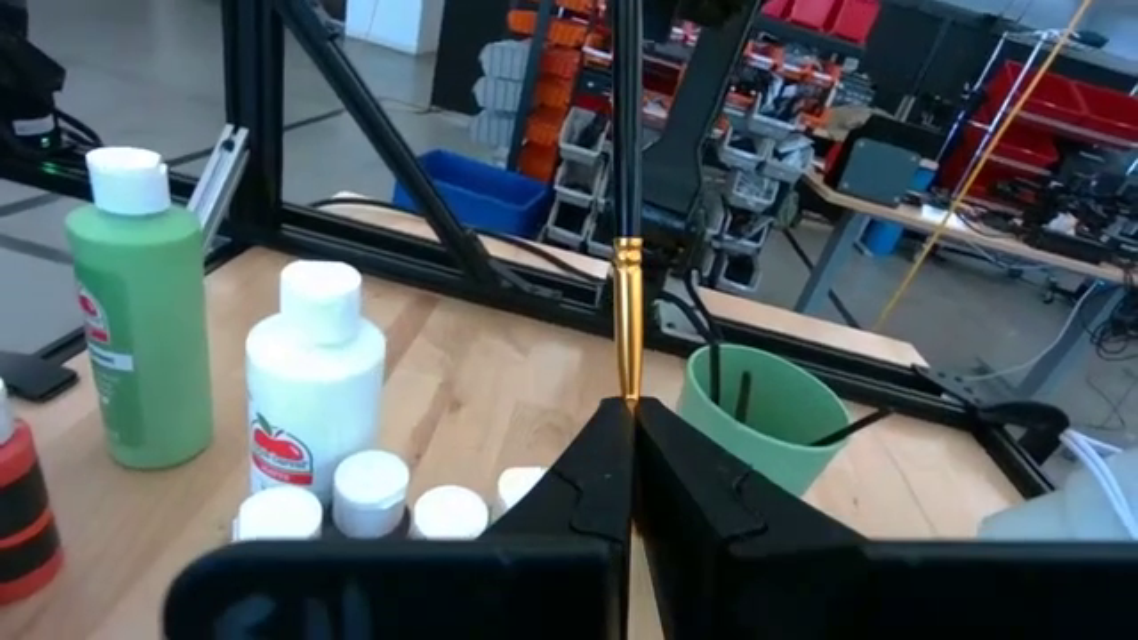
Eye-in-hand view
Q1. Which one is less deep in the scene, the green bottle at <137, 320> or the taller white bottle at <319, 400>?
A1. It's the taller white bottle.

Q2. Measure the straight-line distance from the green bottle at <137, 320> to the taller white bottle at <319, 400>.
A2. ~125mm

